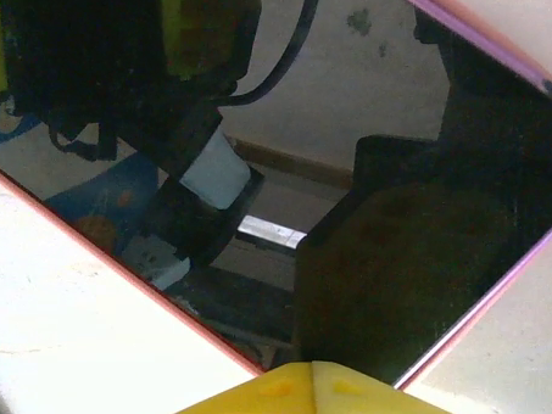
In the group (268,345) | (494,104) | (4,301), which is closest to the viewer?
(494,104)

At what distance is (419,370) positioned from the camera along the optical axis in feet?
0.300

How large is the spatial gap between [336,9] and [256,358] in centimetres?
7.0

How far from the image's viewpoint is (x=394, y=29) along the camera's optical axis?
0.255ft

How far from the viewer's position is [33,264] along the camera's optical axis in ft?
0.391

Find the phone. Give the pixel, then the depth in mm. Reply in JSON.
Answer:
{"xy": [347, 168], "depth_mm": 84}

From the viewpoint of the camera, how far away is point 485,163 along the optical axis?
0.076m

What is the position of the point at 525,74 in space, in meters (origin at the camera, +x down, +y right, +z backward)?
(-0.021, 0.039, -0.072)

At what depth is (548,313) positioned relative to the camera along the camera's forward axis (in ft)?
0.270

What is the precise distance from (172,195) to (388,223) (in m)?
0.044

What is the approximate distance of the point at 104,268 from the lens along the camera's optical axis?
0.112 metres

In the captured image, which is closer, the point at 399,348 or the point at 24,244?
the point at 399,348

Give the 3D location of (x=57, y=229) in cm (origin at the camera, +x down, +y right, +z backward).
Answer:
(0.5, -5.0, -11.4)

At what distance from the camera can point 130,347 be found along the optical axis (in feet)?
0.382

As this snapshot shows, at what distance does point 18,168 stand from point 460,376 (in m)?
0.104

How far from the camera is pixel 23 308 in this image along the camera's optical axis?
0.408ft

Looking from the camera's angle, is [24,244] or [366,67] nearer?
[366,67]

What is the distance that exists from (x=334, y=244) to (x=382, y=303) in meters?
0.014
